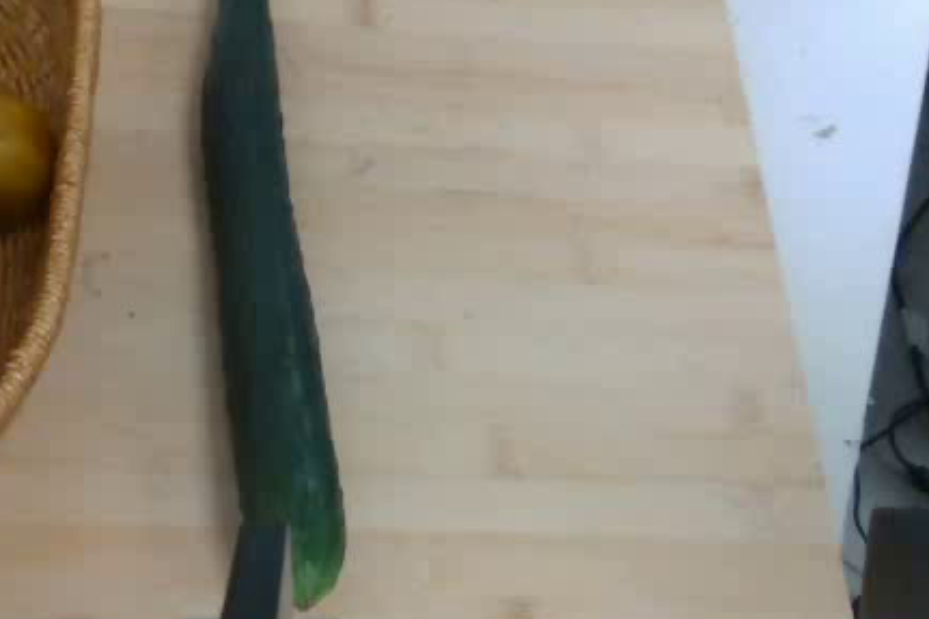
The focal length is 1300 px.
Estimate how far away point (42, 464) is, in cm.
50.4
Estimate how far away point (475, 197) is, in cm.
59.7
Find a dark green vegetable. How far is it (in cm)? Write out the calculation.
Location: (276, 393)
Edges: (217, 274), (303, 262)
Apparent size = sqrt((303 - 217)^2 + (274 - 262)^2) = 87 px
Real size: about 3.5 cm
Distance = focal length * real size / apparent size = 1300 * 3.5 / 87 = 52.3 cm
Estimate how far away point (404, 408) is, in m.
0.539
